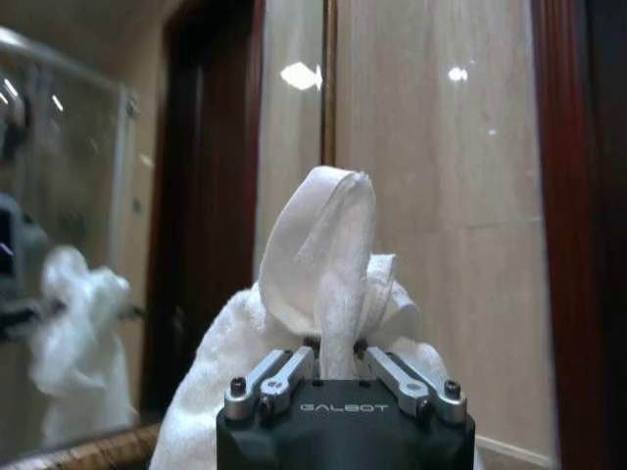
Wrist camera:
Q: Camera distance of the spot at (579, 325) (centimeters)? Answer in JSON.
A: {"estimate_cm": 47.2}
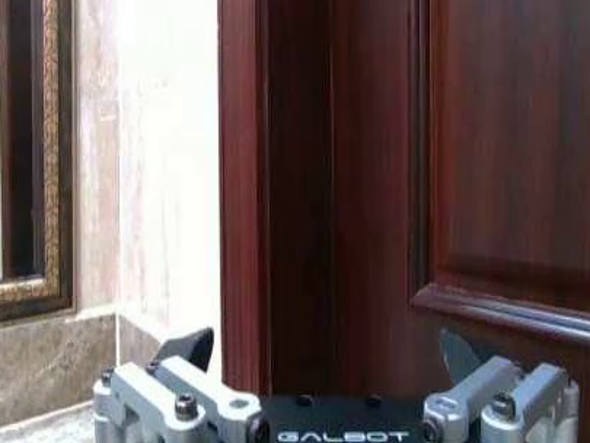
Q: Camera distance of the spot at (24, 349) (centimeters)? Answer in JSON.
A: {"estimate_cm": 78.4}
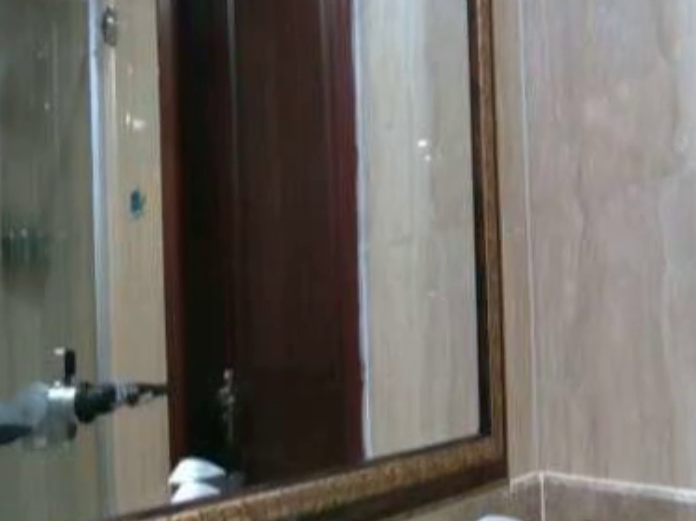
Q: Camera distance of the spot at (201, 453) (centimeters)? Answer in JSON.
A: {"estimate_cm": 154.6}
